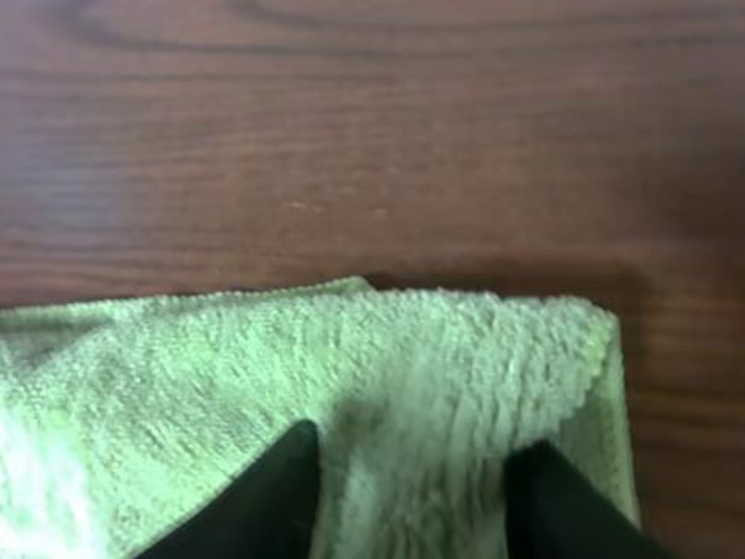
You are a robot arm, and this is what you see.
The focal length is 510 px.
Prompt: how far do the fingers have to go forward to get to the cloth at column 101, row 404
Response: Still 3.3 centimeters.

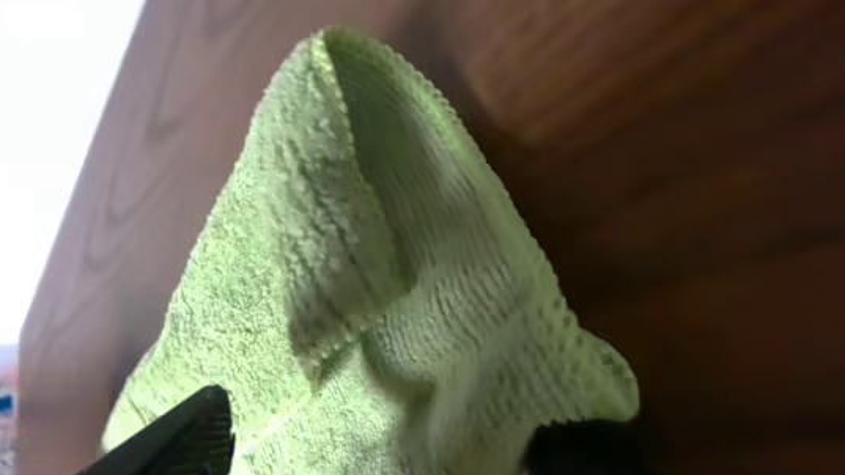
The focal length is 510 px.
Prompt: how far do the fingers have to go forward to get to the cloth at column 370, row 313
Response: Still 1.8 centimeters.

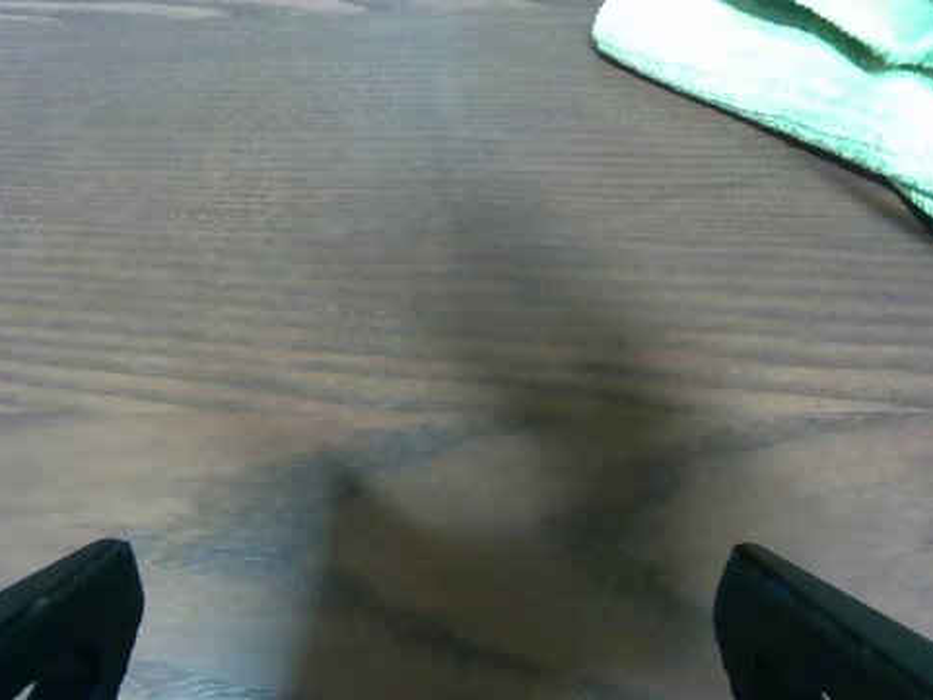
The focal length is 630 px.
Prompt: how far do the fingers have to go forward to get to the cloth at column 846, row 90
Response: Still 17.5 centimeters.

